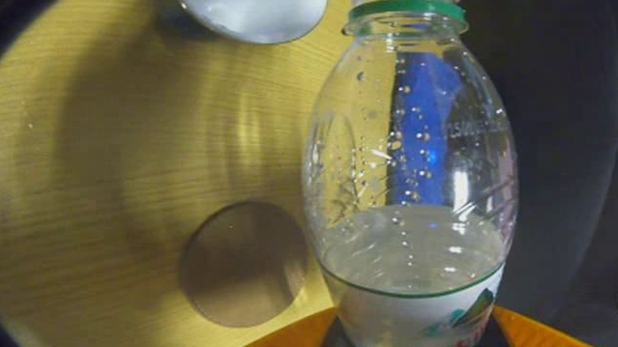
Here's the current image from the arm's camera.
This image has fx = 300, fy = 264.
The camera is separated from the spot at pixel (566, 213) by 0.290 m.
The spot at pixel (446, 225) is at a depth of 0.071 m.
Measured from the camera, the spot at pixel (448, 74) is 0.069 m away.
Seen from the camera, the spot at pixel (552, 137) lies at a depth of 0.306 m.
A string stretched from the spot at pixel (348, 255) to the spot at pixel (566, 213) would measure 0.401 m.
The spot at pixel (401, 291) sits 0.077 m from the camera.
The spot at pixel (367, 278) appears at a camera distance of 0.082 m.
